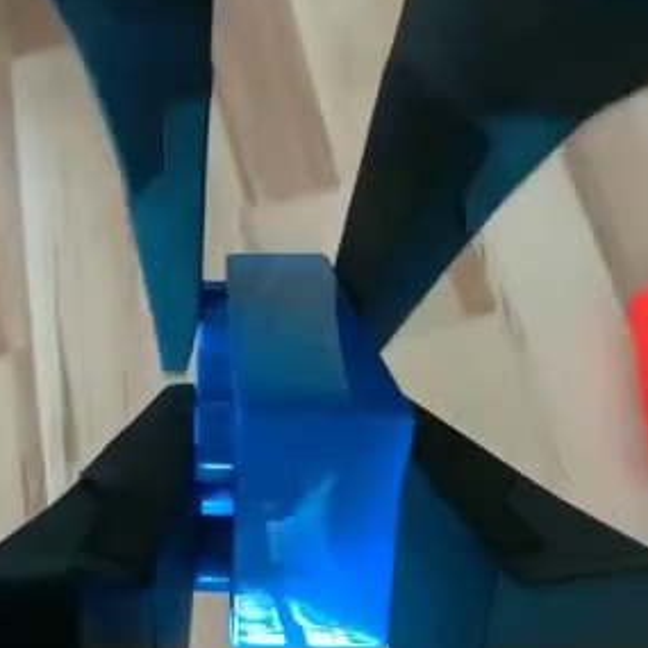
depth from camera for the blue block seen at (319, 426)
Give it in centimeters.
Measured from the camera, the blue block seen at (319, 426) is 7.7 centimeters away.
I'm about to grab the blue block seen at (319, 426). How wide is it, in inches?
The estimated width of the blue block seen at (319, 426) is 0.7 inches.
